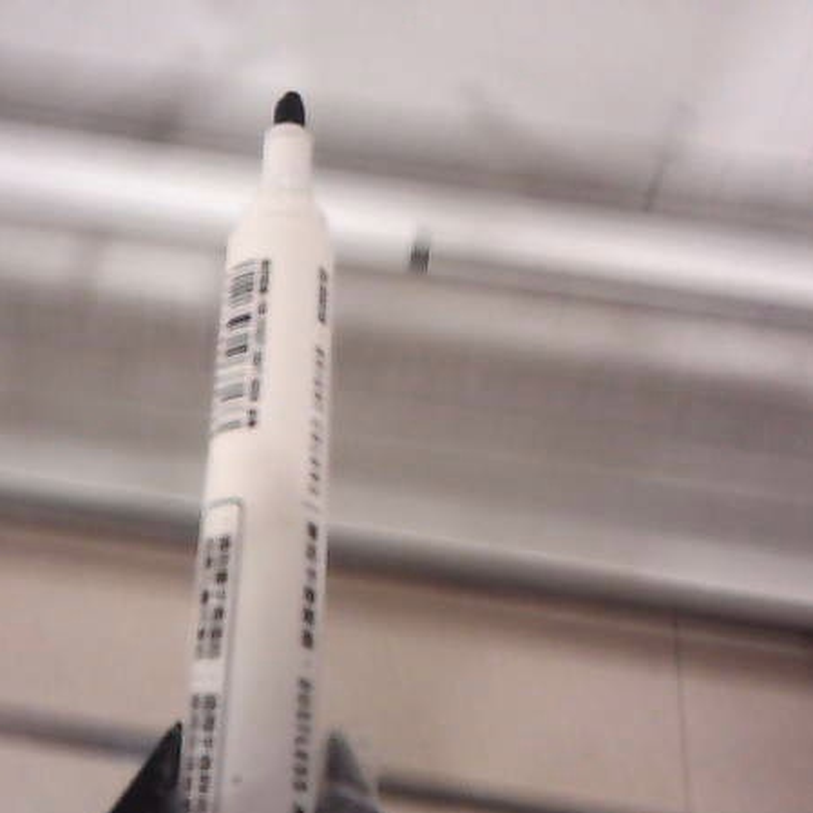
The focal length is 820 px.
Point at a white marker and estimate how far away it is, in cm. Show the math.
Pixel: (263, 491)
Endpoints: (205, 479), (327, 486)
Size in the image = sqrt((327 - 205)**2 + (486 - 479)**2) = 122 px
Physical size ~ 1.4 cm
Depth = focal length * physical size / size in the image = 820 * 1.4 / 122 = 9.4 cm
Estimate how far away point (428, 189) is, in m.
0.180
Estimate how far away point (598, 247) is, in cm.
18.6
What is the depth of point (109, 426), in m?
0.174
